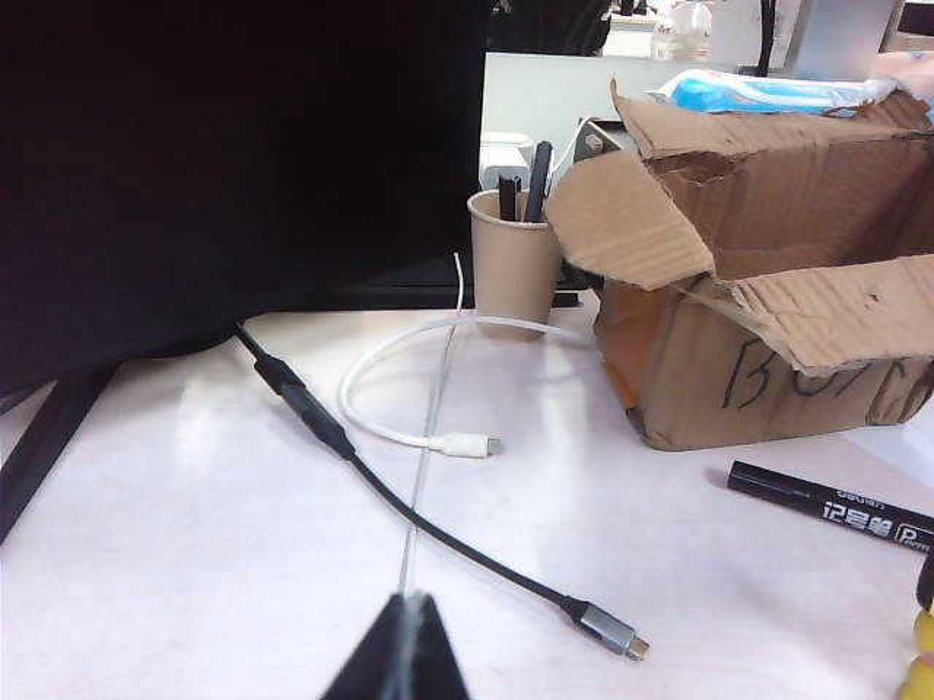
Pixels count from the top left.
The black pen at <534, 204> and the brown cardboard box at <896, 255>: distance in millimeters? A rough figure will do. Straight line: 236 millimeters.
